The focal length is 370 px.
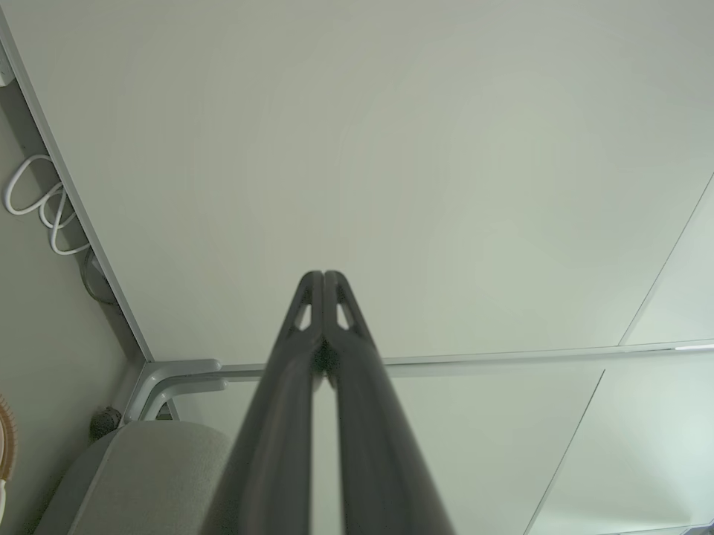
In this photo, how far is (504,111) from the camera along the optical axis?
596mm

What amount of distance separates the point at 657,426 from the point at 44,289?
1.638 m

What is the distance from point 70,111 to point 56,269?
30.6 cm

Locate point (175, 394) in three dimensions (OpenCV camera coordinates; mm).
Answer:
(-476, 336, 931)

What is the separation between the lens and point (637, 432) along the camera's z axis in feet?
3.793

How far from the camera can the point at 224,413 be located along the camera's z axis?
3.344 feet

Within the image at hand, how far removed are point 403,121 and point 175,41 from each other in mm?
360

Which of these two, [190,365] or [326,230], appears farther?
[190,365]

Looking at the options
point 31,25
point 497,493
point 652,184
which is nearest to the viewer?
point 31,25

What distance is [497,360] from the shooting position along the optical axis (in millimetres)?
945

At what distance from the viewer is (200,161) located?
0.595 metres

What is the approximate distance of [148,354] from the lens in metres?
0.860

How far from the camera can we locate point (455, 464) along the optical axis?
4.027 ft

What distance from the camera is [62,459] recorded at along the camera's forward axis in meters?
0.641

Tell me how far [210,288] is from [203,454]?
0.314 m

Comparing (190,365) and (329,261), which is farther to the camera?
(190,365)

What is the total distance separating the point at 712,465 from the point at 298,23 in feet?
6.232

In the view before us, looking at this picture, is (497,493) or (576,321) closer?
(576,321)

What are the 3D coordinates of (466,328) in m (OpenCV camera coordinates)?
(0.255, 0.143, 0.880)

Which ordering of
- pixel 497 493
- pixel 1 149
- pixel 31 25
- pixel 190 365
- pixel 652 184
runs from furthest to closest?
pixel 497 493 → pixel 190 365 → pixel 652 184 → pixel 1 149 → pixel 31 25

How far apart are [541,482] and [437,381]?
733 millimetres

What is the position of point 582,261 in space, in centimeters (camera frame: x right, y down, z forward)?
(46.9, -1.4, 78.8)

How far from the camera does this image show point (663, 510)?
1516 mm
